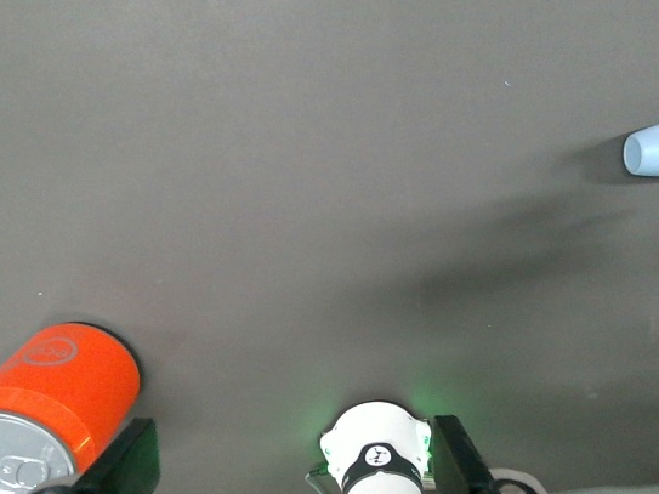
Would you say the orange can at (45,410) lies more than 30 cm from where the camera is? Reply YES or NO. YES
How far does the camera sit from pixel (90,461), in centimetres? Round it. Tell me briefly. From the lens, pixel (90,461) is about 57 cm away.
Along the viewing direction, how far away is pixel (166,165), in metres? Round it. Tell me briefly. The distance between the lens and pixel (166,165) is 0.64 m.
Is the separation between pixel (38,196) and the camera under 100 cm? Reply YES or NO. YES
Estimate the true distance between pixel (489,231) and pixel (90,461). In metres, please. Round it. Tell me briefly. In the real scene, pixel (489,231) and pixel (90,461) are separated by 0.61 m, point to point.
